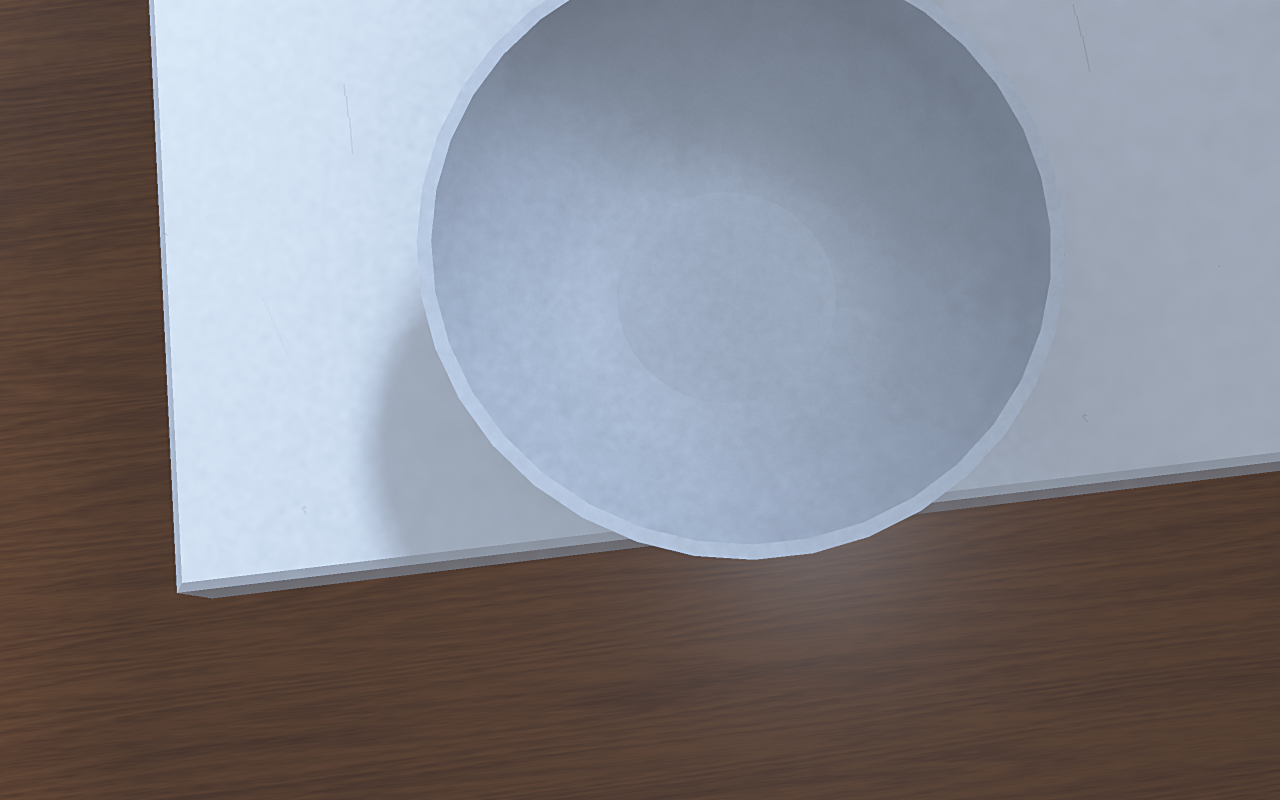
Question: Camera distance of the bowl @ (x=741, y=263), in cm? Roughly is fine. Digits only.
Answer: 32

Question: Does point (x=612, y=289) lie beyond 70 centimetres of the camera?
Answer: no

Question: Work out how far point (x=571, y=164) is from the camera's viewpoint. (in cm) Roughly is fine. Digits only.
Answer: 31

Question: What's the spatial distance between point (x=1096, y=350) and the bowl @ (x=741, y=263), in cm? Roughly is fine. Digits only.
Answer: 9

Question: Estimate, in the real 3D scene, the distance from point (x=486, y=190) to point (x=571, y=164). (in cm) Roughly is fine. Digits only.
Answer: 3

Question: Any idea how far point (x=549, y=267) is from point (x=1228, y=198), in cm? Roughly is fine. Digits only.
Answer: 17

